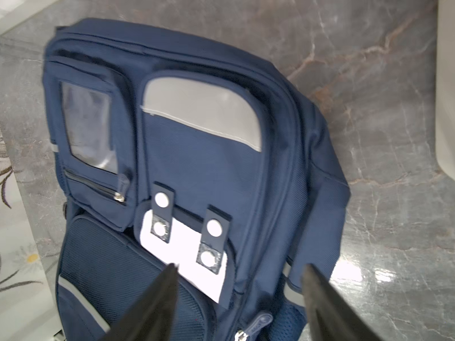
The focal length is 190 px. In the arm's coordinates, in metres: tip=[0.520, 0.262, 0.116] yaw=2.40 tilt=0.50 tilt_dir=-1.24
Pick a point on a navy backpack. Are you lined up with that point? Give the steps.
Navy backpack: pixel (196, 164)
Going straight down, the gripper lands at: (266, 226)
Error right in the picture ≈ -0.059 m
Error up in the picture ≈ 0.038 m
Picture right, in the arm's axes = (cos(yaw), sin(yaw)) = (cos(2.40), sin(2.40)) = (-0.737, 0.675)
Picture up, in the arm's axes = (-sin(yaw), cos(yaw)) = (-0.675, -0.737)
Move = error right · picture right + error up · picture up = -0.059 · (-0.737, 0.675) + 0.038 · (-0.675, -0.737) = (0.018, -0.068) m
Goal = tip + move = (0.520, 0.262) + (0.018, -0.068) = (0.538, 0.194) m
Distance to move = √(0.018² + (-0.068)²) = 0.070 m
Lined up (within 0.02 m)? 0.070 ≥ 0.02, so no
